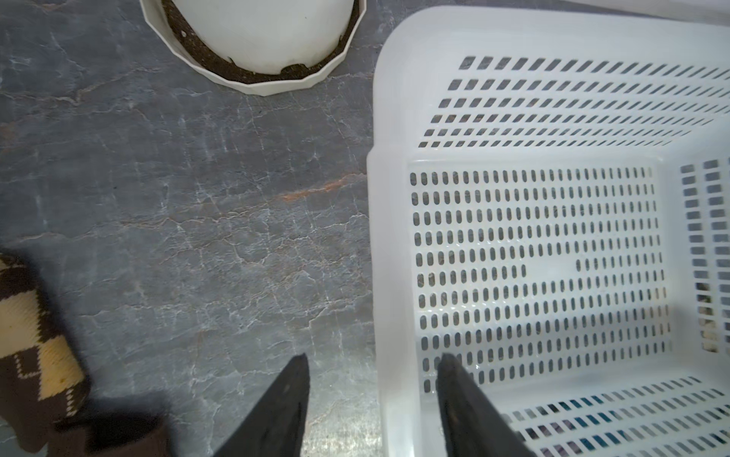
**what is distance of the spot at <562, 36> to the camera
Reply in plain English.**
Depth: 12.3 centimetres.

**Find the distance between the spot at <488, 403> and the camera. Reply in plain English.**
That's 7.1 centimetres.

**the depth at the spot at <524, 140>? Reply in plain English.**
The spot at <524, 140> sits about 20.4 centimetres away.

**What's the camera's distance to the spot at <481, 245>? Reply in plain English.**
21.0 centimetres or so.

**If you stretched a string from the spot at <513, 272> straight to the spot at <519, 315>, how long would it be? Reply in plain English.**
Roughly 3.3 centimetres.

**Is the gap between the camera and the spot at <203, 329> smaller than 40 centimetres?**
yep

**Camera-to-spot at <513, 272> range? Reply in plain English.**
About 21.3 centimetres from the camera.

